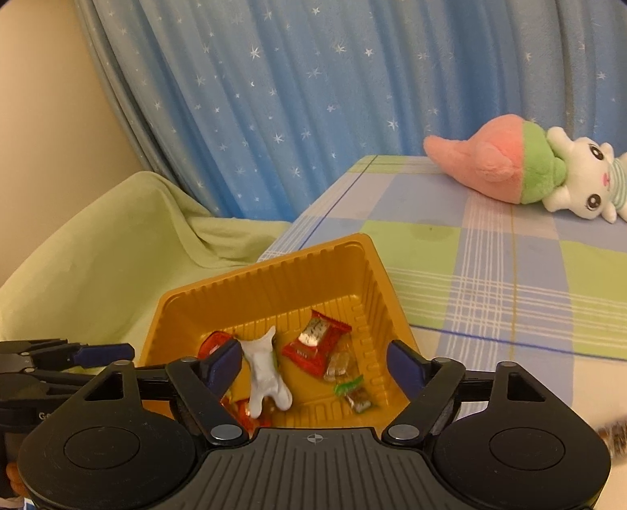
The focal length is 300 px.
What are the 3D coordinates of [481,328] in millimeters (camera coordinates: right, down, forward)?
(169, 72, 264)

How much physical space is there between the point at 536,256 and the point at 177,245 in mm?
1189

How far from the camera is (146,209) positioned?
40.55 inches

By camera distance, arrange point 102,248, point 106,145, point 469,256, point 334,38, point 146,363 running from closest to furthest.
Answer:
point 146,363, point 469,256, point 334,38, point 102,248, point 106,145

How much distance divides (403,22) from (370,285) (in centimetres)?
56.0

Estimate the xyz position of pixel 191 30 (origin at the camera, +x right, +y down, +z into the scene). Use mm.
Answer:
(-388, -727, 713)

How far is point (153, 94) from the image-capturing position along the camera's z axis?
90.3cm

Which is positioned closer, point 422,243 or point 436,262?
point 436,262

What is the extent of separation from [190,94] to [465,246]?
37.64 inches

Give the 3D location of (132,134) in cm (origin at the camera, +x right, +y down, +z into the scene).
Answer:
(-80.3, -54.7, 110.2)

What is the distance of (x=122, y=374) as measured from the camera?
0.072 metres

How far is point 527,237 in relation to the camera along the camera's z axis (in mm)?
334

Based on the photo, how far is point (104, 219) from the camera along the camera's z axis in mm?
918

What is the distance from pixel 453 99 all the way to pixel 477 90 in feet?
0.231

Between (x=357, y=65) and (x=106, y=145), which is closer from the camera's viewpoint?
(x=357, y=65)

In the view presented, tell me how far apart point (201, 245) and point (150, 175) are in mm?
371

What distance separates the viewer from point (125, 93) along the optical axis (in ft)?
3.012

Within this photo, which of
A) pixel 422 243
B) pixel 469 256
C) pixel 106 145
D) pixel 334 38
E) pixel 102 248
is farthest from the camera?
pixel 106 145

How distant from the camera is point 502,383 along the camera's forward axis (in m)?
0.068

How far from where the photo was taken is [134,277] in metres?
1.009

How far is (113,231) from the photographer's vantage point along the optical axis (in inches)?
36.84

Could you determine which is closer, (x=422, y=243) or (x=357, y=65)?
(x=422, y=243)

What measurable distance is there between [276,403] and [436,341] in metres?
0.164
